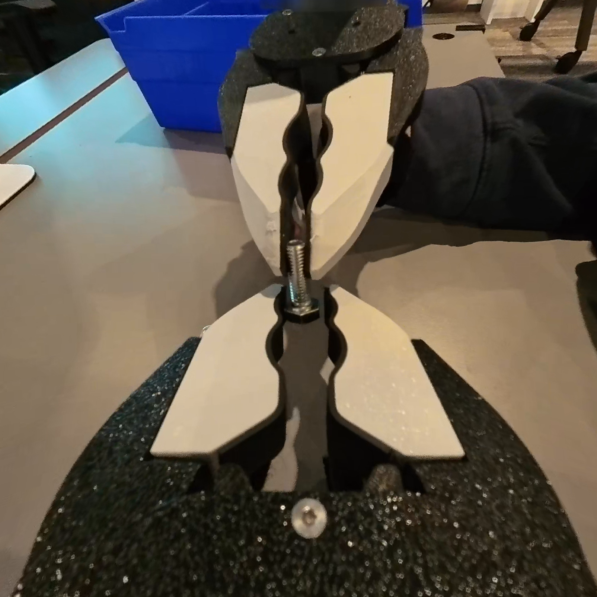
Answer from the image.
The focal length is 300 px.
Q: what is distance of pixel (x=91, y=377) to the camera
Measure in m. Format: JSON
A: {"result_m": 0.184}
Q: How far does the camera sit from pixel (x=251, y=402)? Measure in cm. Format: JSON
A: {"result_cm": 7.3}
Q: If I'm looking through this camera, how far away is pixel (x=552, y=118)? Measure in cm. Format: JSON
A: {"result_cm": 19.4}
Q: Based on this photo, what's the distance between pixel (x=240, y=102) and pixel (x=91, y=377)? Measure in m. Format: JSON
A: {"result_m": 0.175}
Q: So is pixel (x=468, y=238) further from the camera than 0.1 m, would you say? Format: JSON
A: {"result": true}
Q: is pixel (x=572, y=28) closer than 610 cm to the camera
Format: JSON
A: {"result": true}
